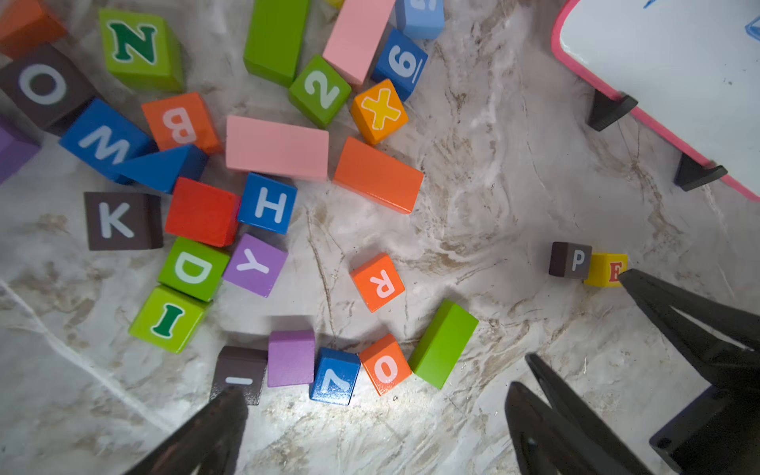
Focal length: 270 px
In camera directions, the purple block at pixel (291, 345) must be moved to the orange cube at pixel (178, 116) by 2.2 inches to the left, 5.1 inches up and 1.0 inches back.
The answer for where the plain green bar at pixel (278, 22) is vertically in the image relative to the orange cube at pixel (178, 116) is up.
